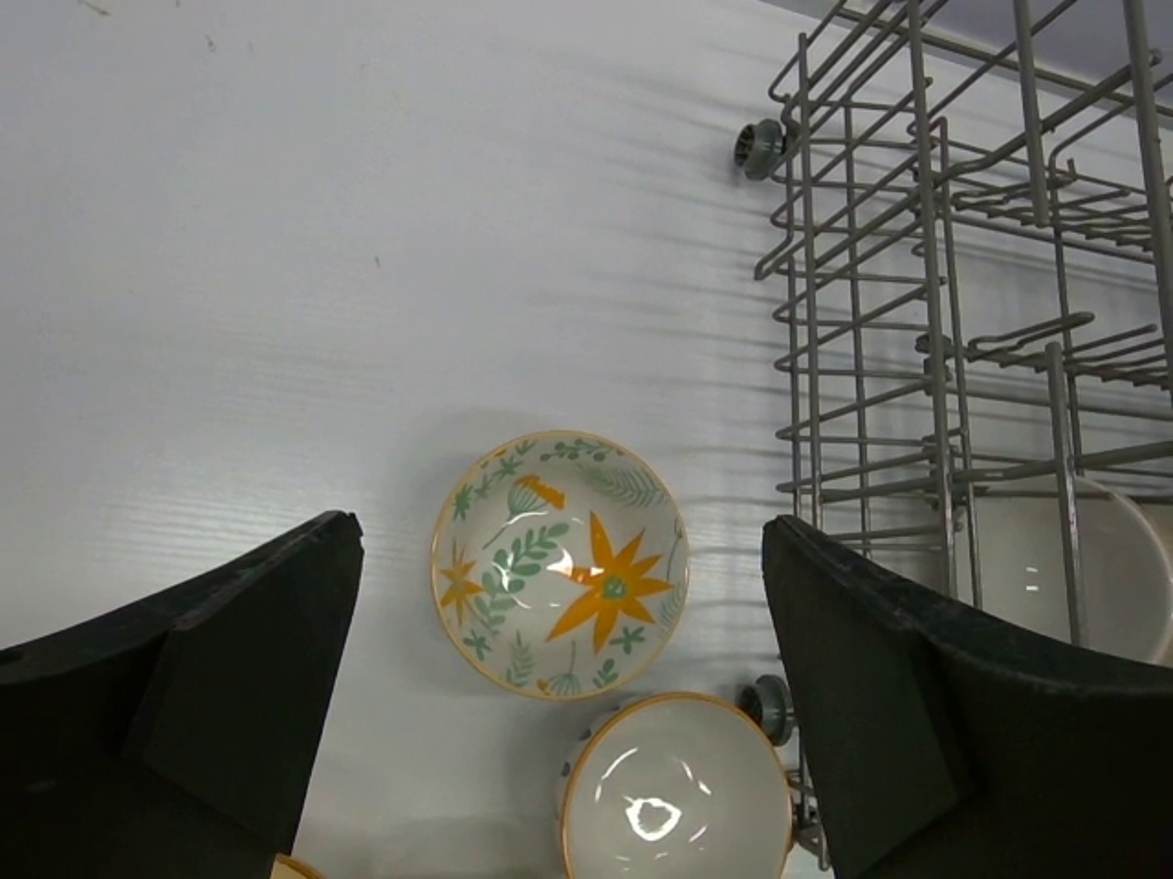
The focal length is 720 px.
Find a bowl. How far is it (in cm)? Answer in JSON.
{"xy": [559, 544], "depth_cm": 37.0}
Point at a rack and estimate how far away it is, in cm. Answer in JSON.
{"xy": [853, 101], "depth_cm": 48.5}
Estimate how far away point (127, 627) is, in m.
0.087
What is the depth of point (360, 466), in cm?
35.7
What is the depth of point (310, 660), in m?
0.123
